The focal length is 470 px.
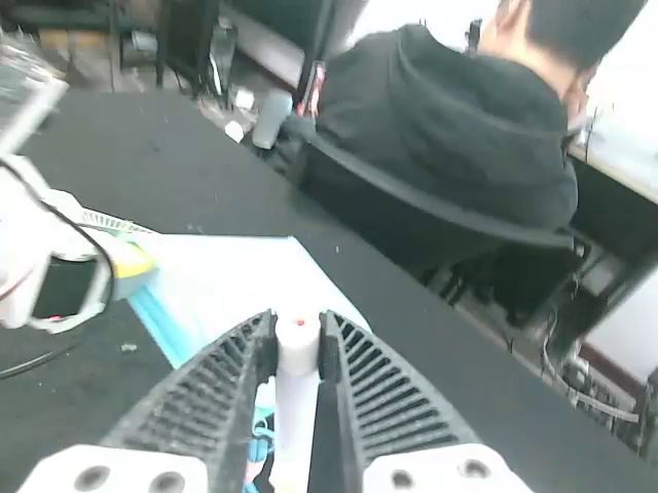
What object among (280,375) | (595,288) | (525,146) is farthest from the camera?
(595,288)

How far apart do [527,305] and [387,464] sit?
5.262 feet

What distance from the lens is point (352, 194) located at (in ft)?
2.14

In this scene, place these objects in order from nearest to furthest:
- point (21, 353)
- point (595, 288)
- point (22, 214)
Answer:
point (22, 214), point (21, 353), point (595, 288)

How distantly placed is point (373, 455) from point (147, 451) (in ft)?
0.13

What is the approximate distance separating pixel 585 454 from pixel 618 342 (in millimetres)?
1437

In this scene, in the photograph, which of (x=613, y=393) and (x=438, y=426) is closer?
(x=438, y=426)

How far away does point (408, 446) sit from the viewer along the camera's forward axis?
83 mm

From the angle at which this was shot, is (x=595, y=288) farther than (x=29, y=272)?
Yes

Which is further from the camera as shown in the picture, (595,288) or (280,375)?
(595,288)

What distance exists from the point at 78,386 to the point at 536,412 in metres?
0.44

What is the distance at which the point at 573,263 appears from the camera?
1.38 m

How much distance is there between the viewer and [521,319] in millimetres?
1577

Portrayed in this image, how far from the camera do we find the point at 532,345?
5.798 ft

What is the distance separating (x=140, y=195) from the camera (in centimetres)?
56.9

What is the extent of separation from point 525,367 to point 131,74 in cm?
210.9

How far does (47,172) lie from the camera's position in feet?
1.81

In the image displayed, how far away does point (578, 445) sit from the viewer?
47.4 centimetres

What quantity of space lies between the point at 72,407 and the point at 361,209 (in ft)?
1.40

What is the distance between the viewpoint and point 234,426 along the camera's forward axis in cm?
8.8

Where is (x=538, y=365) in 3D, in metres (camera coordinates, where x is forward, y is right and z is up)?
(1.700, 0.782, -0.450)

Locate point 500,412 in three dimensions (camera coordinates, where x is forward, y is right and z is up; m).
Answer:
(0.478, 0.181, -0.175)

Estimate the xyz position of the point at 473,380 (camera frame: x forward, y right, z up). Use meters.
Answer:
(0.500, 0.161, -0.149)
